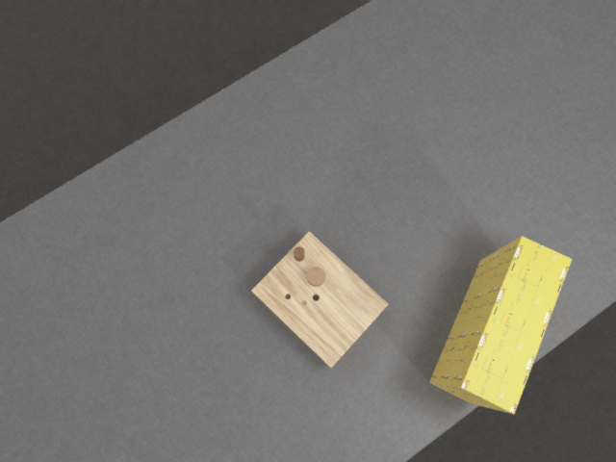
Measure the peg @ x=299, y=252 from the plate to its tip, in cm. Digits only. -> 3.3
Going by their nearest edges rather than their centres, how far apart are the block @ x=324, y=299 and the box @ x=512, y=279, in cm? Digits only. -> 11.5
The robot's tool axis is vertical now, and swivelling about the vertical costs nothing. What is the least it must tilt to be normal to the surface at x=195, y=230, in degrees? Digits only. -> 0
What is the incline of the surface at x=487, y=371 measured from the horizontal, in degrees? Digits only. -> 0
